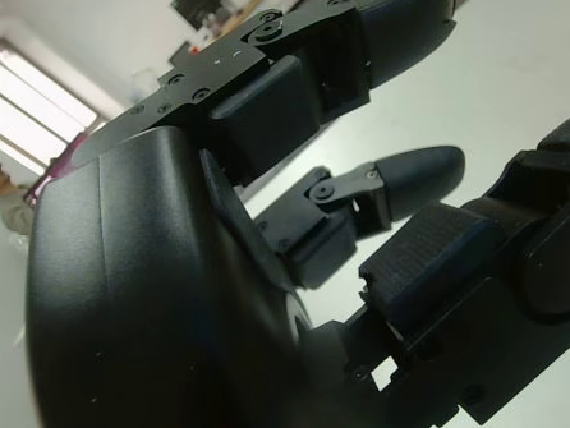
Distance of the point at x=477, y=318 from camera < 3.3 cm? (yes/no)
no

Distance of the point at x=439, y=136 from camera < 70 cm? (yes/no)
yes

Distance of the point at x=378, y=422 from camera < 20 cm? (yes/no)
yes

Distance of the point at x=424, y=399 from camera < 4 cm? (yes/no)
no

